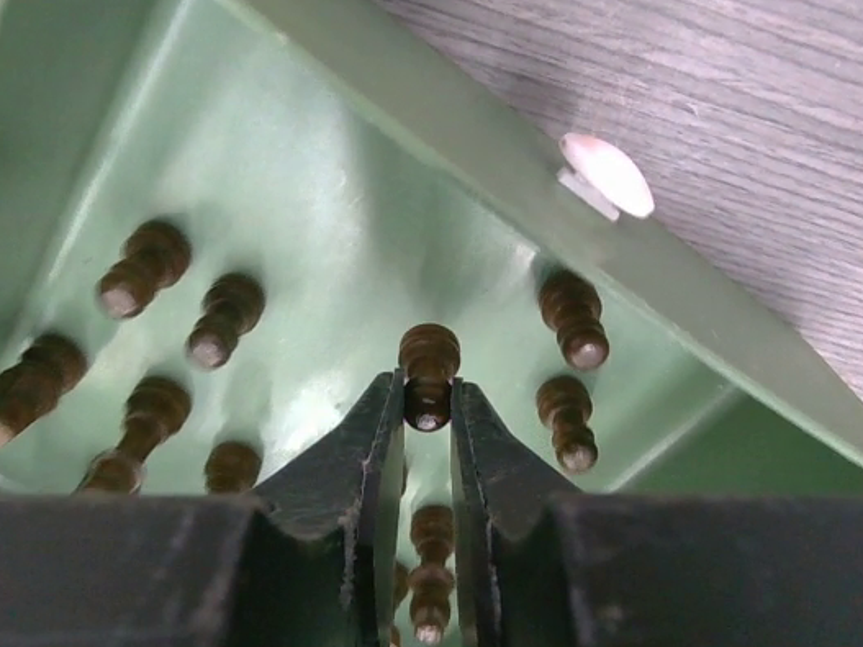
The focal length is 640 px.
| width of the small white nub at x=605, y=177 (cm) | 1.1 |
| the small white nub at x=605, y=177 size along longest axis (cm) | 2.1 |
